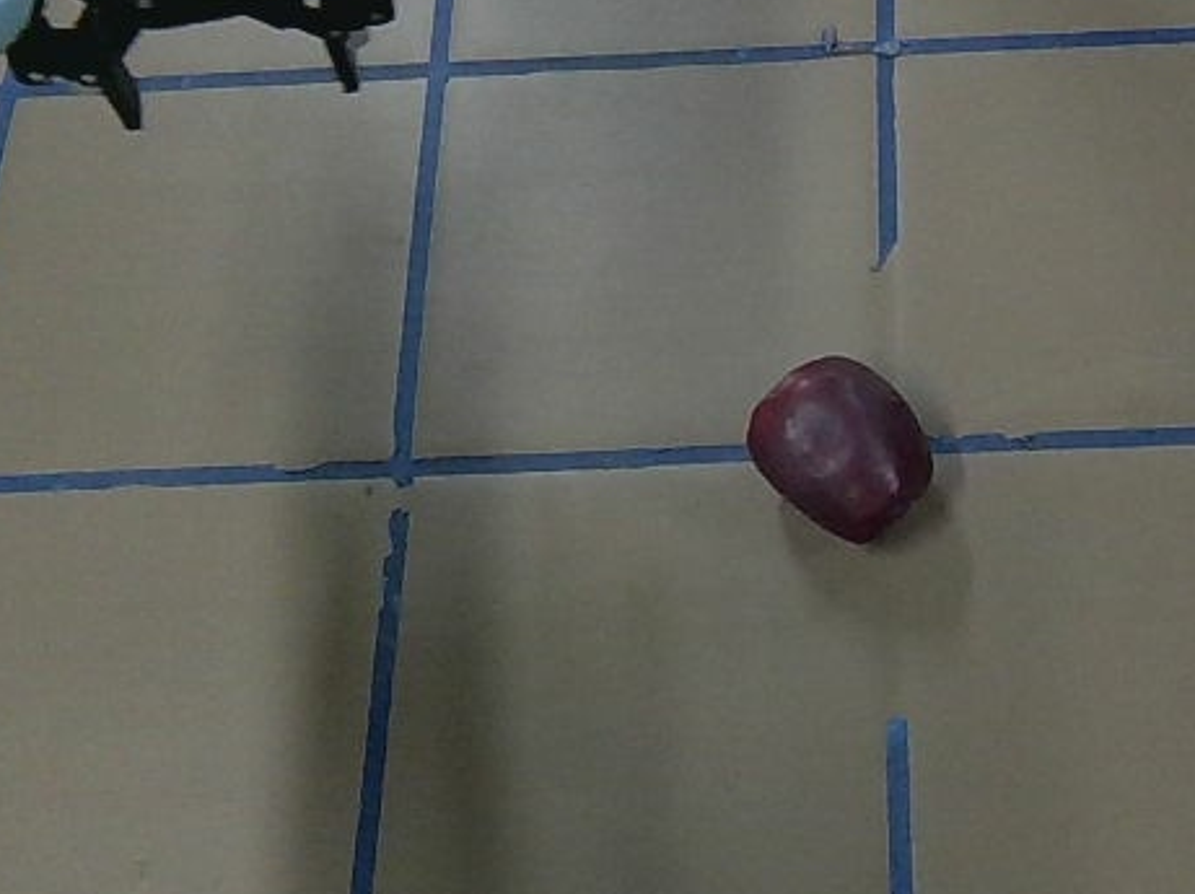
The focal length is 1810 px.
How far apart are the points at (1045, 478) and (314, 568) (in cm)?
35.5
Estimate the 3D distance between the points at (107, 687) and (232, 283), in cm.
22.0
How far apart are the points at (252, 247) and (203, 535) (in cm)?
16.4
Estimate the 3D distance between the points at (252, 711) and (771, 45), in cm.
44.0
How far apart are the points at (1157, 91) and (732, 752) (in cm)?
41.5
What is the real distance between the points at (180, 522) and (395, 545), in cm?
11.1
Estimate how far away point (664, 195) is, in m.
0.95
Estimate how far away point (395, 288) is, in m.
0.94
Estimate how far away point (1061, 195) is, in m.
0.94
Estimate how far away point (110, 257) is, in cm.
95.1
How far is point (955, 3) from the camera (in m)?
0.99
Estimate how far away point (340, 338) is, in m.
0.93
